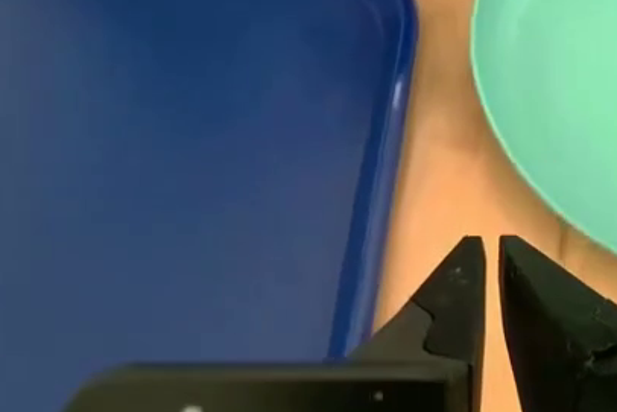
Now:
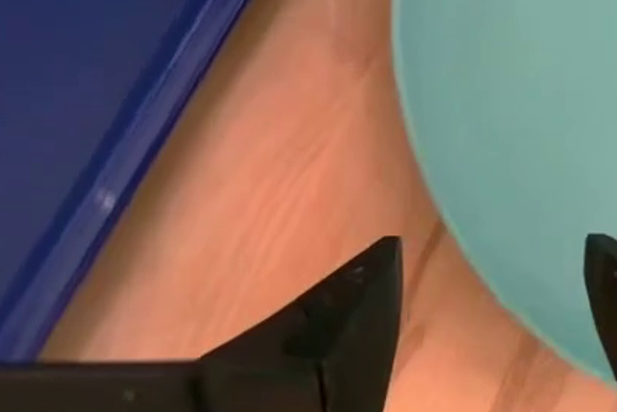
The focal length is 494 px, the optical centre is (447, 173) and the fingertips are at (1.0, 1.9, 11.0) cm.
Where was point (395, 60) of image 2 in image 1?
[494, 129]
